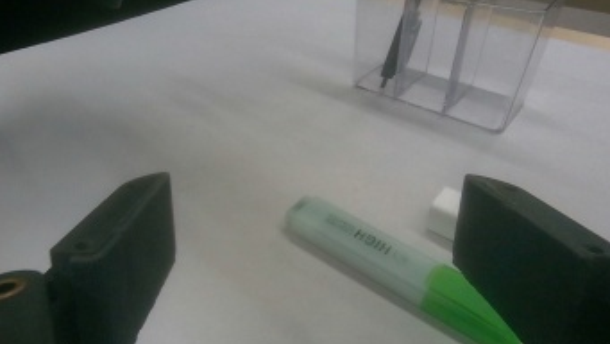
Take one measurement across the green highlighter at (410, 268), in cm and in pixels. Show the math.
True size ≈ 2.3 cm
Endpoints: (396, 292), (420, 252)
Size in the image = √((420 - 396)² + (292 - 252)²) = 47 px
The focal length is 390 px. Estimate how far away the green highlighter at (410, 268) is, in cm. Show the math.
Depth = focal length × true size / size in the image = 390 × 2.3 / 47 = 19.1 cm
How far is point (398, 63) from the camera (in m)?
0.298
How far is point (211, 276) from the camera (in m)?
0.201
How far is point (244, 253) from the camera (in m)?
0.211
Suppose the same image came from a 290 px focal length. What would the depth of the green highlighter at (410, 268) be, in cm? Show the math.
Depth = focal length × true size / size in the image = 290 × 2.3 / 47 = 14.2 cm
